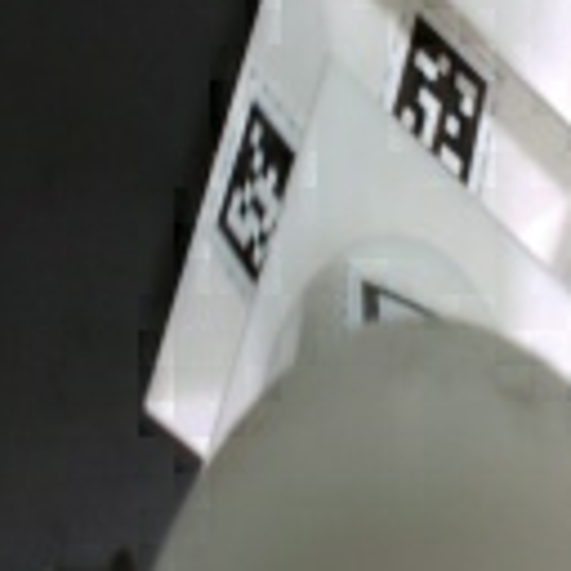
Let me know the depth of pixel (247, 283). Answer in a sentence. Answer: From the lens, pixel (247, 283) is about 16.9 centimeters away.
Depth difference? pixel (113, 296) vs. pixel (399, 252). Answer in a sentence. Answer: In this image, pixel (113, 296) is behind pixel (399, 252) by roughly 7.1 centimeters.
Compute the norm of the vector from pixel (305, 162) to pixel (100, 265). Answer in a sentence. Answer: The straight-line distance between pixel (305, 162) and pixel (100, 265) is 8.8 centimeters.
depth from camera for pixel (100, 265)
Answer in a sentence. Answer: Looking through the camera, pixel (100, 265) is about 19.1 centimeters away.
